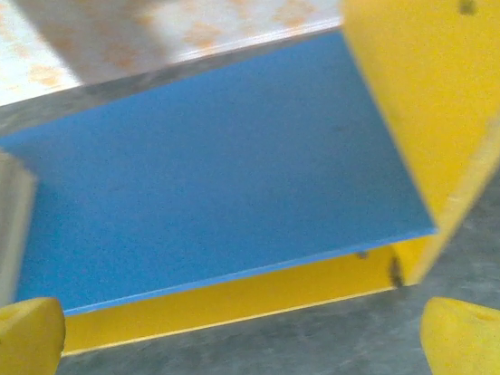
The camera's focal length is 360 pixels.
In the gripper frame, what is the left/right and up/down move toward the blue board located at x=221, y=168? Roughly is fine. 2 cm left and 4 cm down
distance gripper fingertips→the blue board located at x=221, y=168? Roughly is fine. about 19 cm
